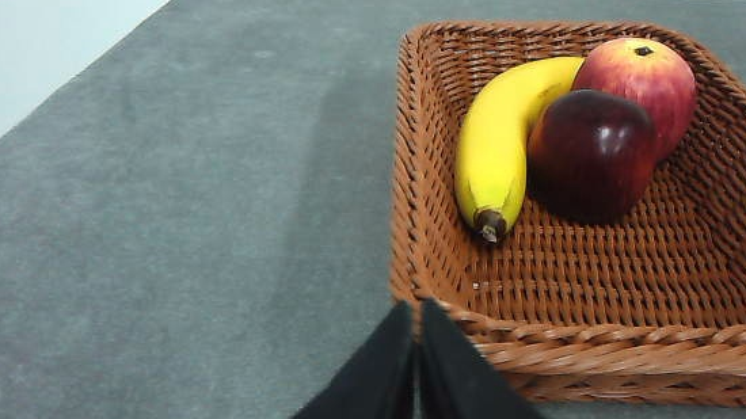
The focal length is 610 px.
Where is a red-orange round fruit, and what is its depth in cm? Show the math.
Location: (642, 86)
Opposite edges: (601, 46), (686, 131)
Apparent size = √((686 − 601)² + (131 − 46)²) = 120 px
Physical size ≈ 6.7 cm
Depth = focal length × physical size ÷ apparent size = 610 × 6.7 ÷ 120 = 34.1 cm
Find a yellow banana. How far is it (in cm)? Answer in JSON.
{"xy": [506, 140], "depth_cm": 31.8}
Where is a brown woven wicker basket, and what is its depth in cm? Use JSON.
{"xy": [611, 263], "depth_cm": 30.0}
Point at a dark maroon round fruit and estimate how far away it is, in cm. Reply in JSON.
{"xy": [592, 153], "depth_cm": 29.8}
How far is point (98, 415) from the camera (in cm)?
23.4
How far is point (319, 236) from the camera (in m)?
0.328
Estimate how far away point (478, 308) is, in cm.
27.2
